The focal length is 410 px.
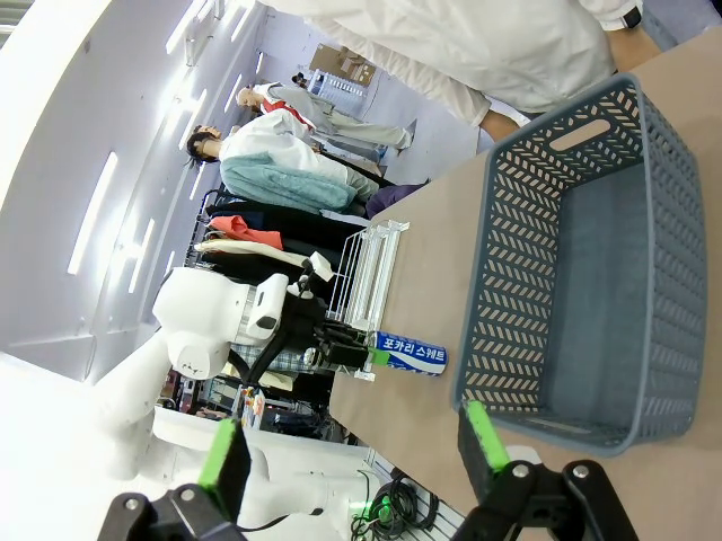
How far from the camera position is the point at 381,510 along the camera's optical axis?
78.5cm

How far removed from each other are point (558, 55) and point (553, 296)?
1.268 ft

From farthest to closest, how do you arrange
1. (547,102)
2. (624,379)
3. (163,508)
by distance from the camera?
1. (547,102)
2. (624,379)
3. (163,508)

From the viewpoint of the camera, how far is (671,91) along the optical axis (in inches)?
14.30

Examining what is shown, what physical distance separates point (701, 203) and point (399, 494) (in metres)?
0.738

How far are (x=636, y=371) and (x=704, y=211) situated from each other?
176 millimetres

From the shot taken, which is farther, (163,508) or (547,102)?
(547,102)

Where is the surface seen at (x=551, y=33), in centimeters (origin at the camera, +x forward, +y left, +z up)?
(49.3, -29.7, 38.0)

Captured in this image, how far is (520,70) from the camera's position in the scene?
0.573m

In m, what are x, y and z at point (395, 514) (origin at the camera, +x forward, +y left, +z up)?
(0.746, -0.082, -0.471)

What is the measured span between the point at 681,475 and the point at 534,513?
32.1 cm

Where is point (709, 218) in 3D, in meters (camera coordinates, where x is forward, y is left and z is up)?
(0.287, -0.342, 0.063)

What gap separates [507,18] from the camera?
0.491 meters

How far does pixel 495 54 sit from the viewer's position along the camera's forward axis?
0.551 meters

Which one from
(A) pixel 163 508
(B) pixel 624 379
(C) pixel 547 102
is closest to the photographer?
(A) pixel 163 508

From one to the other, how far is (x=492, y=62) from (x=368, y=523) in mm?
936

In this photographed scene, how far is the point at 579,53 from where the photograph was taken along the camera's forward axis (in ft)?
1.681

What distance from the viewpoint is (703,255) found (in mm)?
282

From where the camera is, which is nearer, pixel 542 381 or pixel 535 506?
pixel 535 506

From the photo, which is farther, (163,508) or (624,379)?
(624,379)

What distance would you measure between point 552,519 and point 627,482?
1.170ft

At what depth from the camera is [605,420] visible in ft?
1.187

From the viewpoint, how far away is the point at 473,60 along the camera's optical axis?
57.8cm
